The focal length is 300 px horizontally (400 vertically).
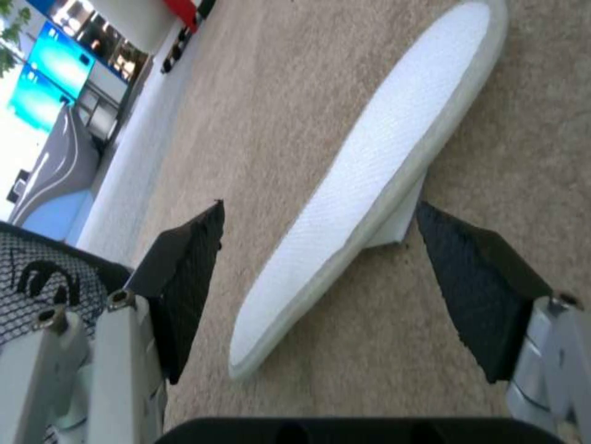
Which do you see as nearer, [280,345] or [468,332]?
[468,332]

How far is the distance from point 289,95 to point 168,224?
1.118ft

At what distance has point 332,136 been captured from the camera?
0.286m

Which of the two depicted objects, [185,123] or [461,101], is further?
[185,123]

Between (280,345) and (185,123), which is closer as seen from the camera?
(280,345)

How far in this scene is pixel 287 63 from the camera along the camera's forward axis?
43.2 centimetres

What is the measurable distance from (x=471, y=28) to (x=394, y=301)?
0.420 feet

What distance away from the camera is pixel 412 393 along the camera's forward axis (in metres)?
0.148

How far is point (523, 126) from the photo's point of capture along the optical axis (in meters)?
0.158

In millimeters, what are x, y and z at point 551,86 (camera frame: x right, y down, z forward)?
(133, -52, 155)

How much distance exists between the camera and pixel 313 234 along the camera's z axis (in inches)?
8.63

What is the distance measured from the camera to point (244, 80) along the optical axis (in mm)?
554

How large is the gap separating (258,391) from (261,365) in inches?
0.58

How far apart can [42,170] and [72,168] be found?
355mm

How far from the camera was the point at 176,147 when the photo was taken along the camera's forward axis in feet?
2.600

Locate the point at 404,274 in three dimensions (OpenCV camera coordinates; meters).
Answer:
(0.064, 0.024, 0.178)

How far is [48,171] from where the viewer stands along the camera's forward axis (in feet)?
13.944

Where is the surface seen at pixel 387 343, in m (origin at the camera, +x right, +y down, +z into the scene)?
(0.051, 0.053, 0.169)

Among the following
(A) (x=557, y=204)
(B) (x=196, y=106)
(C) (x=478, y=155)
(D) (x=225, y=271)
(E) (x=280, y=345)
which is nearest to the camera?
(A) (x=557, y=204)

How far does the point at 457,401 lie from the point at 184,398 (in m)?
0.272

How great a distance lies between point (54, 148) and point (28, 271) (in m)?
5.326

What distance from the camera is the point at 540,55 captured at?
16.5 centimetres

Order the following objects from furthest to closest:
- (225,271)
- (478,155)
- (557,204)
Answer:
(225,271) → (478,155) → (557,204)
